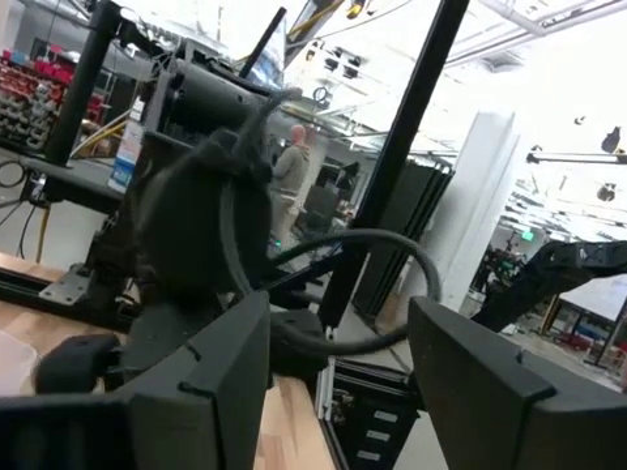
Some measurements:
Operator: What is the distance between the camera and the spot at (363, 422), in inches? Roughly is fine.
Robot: The depth is 30in.
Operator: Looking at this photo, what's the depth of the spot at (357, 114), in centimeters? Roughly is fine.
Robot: About 506cm from the camera.
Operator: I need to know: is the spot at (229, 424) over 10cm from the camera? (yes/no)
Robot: No.
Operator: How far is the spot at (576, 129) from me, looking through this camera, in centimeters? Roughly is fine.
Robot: 442cm.
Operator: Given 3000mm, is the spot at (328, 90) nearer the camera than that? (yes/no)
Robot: No.
